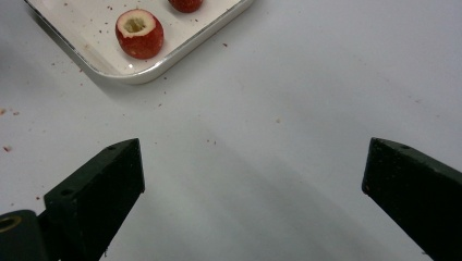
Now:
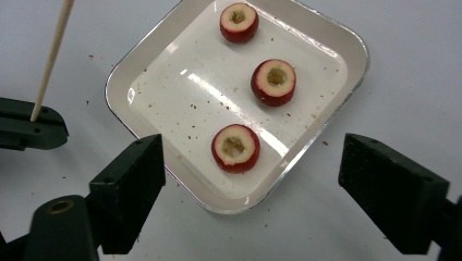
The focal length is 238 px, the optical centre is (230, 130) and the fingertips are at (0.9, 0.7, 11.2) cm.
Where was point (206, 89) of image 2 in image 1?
out of view
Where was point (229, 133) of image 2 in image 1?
[134, 14]
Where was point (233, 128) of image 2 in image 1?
[138, 12]
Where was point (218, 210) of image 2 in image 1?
[110, 74]
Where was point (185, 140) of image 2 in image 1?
[96, 33]
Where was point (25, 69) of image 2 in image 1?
out of view
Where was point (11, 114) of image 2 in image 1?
out of view
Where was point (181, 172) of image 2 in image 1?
[86, 56]
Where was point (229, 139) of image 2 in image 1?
[133, 21]
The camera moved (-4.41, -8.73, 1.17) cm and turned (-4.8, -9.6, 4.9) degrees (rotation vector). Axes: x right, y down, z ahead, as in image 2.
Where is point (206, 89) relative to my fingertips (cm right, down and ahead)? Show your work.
Match in image 1: out of view, so can't triangulate
Estimated depth ≈ 18.2 cm
Right of the camera = (x − centre x) × depth / focal length = (206 − 230) × 18.2 / 238 = -1.8 cm
Down from the camera = (y − centre y) × depth / focal length = (89 − 130) × 18.2 / 238 = -3.1 cm
From the fingertips = (right, down, depth) − fingertips = (-1.8, -3.1, 18.2) − (0.9, 0.7, 11.2) = (-2.7, -3.8, 7.0) cm
Between the fingers? no
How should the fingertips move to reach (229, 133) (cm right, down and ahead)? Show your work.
Match in image 1: (134, 14)
Lens distortion: small
Corrected for the turn = (134, 14) rotated by (4.8, 9.6, -4.9) degrees = (165, 3)
Shift in y = 3 − 133 = -130 px
Pixels from centre = 3 − 130 = -127 px
Depth = (focal length × move down − pixels from centre × move ahead) / shift = (238 × (-8.73) − (-127) × 1.17) / (-130) = (-2077.74 − (-148.59)) / (-130) = -1929.15 / (-130) = 14.8 cm
Right of the camera = (x − centre x) × depth / focal length = (229 − 230) × 14.8 / 238 = -0.1 cm
Down from the camera = (y − centre y) × depth / focal length = (133 − 130) × 14.8 / 238 = 0.2 cm
From the fingertips = (right, down, depth) − fingertips = (-0.1, 0.2, 14.8) − (0.9, 0.7, 11.2) = (-1.0, -0.5, 3.6) cm
Between the fingers? no
